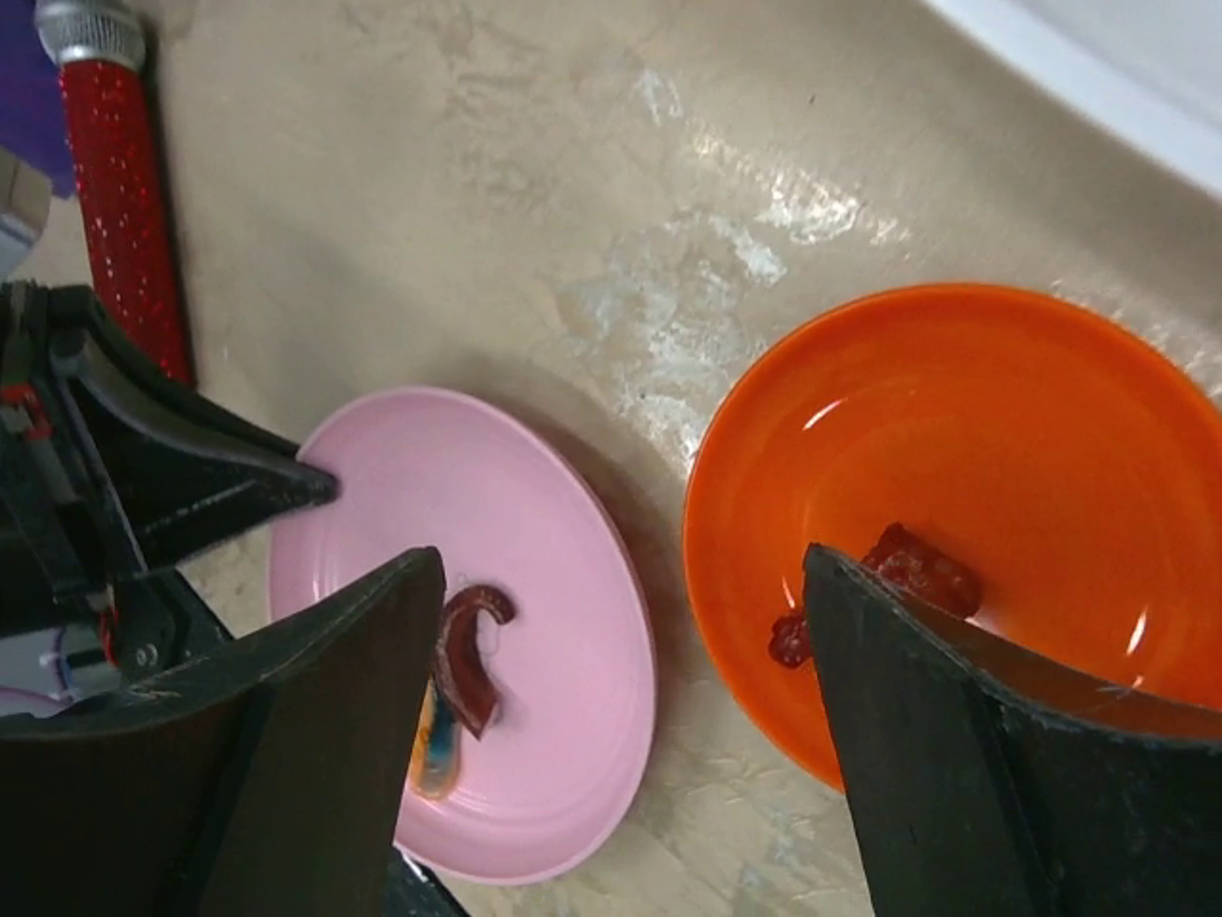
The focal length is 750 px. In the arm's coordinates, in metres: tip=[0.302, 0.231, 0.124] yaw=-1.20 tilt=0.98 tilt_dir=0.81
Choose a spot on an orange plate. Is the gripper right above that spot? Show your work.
Orange plate: at (990, 419)
Going straight down, the gripper lands at: (801, 520)
Gap right in the picture ≈ 0.055 m
Gap up in the picture ≈ 0.030 m
Picture right, in the arm's axes = (cos(yaw), sin(yaw)) = (cos(-1.20), sin(-1.20)) = (0.362, -0.932)
Picture up, in the arm's axes = (-sin(yaw), cos(yaw)) = (0.932, 0.362)
Move = gap right × picture right + gap up × picture up = 0.055 × (0.362, -0.932) + 0.030 × (0.932, 0.362) = (0.048, -0.040) m
Goal = tip + move = (0.302, 0.231) + (0.048, -0.040) = (0.350, 0.191) m
Length of the move = √(0.048² + (-0.040)²) = 0.062 m
Lined up (within 0.02 m)? 0.062 ≥ 0.02, so no
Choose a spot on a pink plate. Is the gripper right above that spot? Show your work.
Pink plate: at (434, 469)
Going straight down, the gripper lands at: (801, 520)
Gap right in the picture ≈ -0.154 m
Gap up in the picture ≈ 0.015 m
Picture right, in the arm's axes = (cos(yaw), sin(yaw)) = (cos(-1.20), sin(-1.20)) = (0.362, -0.932)
Picture up, in the arm's axes = (-sin(yaw), cos(yaw)) = (0.932, 0.362)
Move = gap right × picture right + gap up × picture up = -0.154 × (0.362, -0.932) + 0.015 × (0.932, 0.362) = (-0.042, 0.149) m
Goal = tip + move = (0.302, 0.231) + (-0.042, 0.149) = (0.260, 0.380) m
Length of the move = √((-0.042)² + 0.149²) = 0.155 m
Lined up (within 0.02 m)? 0.155 ≥ 0.02, so no
